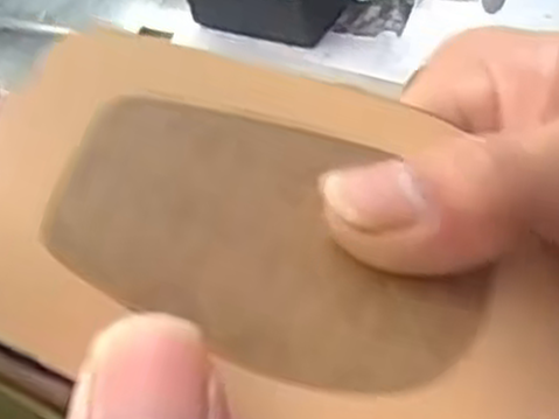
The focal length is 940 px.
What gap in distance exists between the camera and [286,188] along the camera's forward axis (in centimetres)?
17.3

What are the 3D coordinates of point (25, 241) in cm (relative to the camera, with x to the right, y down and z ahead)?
(-3.6, 0.4, 14.4)

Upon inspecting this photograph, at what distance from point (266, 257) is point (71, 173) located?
0.035 m

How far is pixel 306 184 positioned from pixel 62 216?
4.5cm

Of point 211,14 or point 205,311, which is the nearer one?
point 205,311

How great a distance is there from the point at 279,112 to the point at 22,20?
53.5cm

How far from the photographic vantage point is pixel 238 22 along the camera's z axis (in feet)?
1.684

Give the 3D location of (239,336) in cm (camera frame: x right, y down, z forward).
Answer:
(-0.6, 2.0, 15.5)

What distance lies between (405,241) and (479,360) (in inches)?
1.07

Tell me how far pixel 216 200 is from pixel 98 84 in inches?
1.12

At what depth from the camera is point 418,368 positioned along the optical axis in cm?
16.7

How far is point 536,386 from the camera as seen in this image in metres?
0.176

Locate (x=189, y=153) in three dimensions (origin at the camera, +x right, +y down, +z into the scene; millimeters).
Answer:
(-15, -10, 169)

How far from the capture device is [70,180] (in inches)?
6.10

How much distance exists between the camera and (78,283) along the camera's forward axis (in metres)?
0.144

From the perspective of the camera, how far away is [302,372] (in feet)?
0.515

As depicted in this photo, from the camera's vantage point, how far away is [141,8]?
0.657m

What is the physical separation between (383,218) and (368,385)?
0.028 meters

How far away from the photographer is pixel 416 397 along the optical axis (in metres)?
0.163
